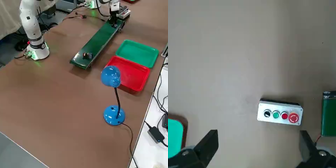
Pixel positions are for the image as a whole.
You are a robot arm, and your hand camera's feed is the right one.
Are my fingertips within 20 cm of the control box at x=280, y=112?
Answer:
no
